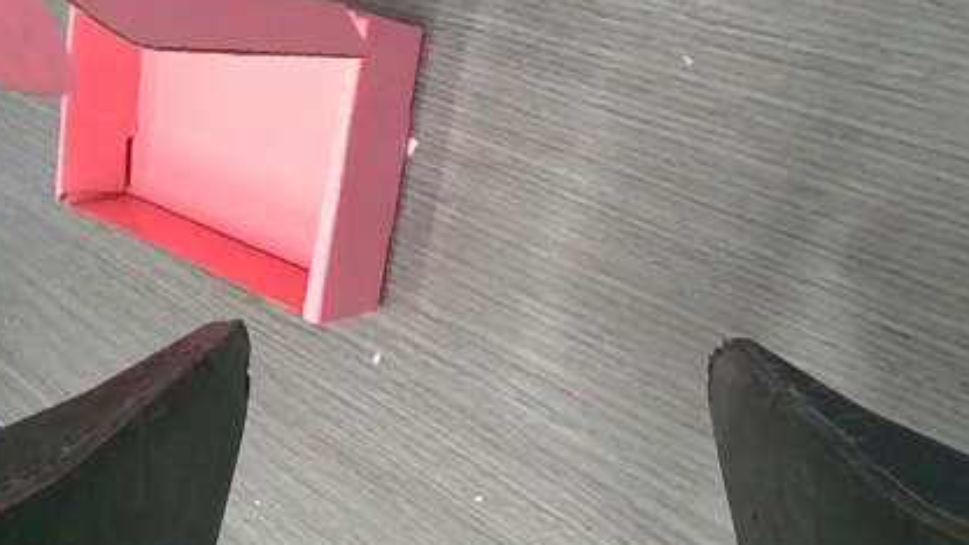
The horizontal offset in the image from the tool tip to the paper box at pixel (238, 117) is 7.8 cm left.
The gripper's remaining advance to be level with the paper box is 13.1 cm.
